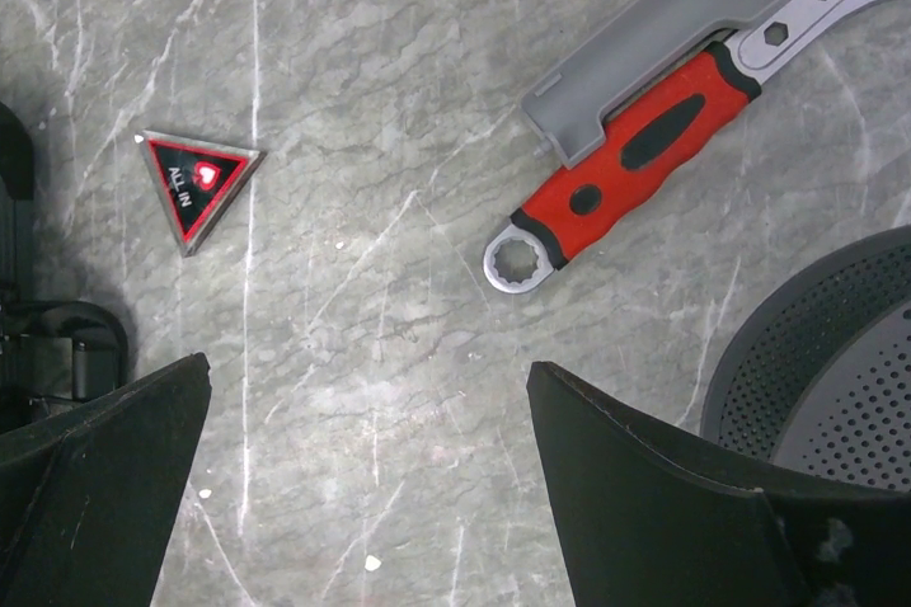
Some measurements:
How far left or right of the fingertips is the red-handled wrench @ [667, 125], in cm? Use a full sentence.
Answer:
Taken left-right from the claw, the red-handled wrench @ [667, 125] is located 12 cm to the right.
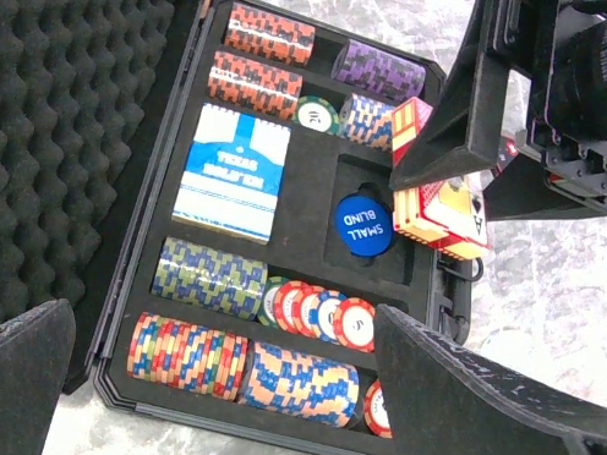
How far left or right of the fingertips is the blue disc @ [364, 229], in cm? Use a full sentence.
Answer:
Taken left-right from the claw, the blue disc @ [364, 229] is located 10 cm to the right.
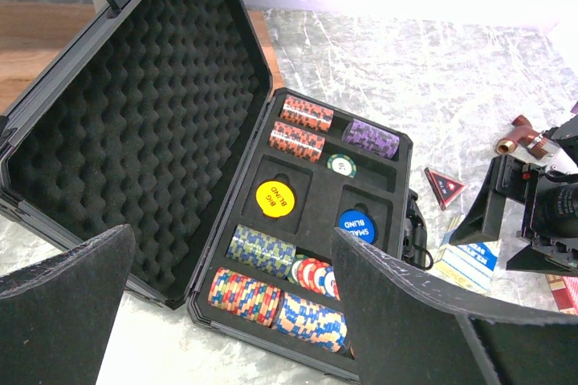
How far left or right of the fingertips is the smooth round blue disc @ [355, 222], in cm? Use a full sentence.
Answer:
Taken left-right from the claw, the smooth round blue disc @ [355, 222] is located 14 cm to the right.
